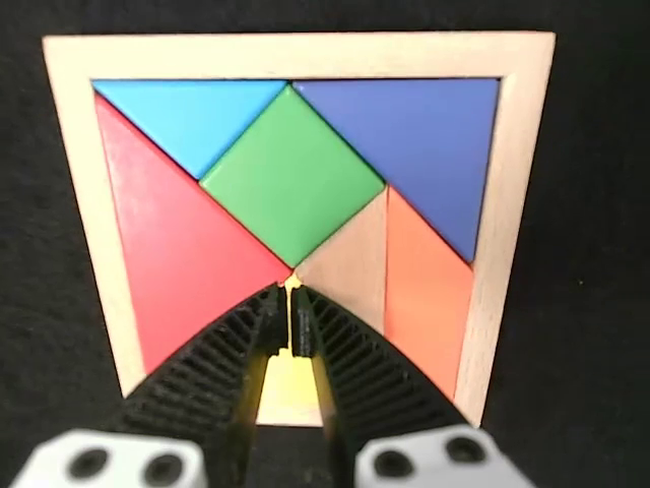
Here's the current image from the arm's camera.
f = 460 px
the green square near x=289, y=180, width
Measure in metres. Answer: approximately 0.035 metres
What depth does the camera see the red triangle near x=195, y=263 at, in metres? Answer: approximately 0.137 metres
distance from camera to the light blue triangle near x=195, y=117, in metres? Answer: approximately 0.119 metres
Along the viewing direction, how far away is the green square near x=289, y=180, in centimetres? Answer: approximately 12.5 centimetres
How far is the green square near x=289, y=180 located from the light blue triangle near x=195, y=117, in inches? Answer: approximately 1.1 inches
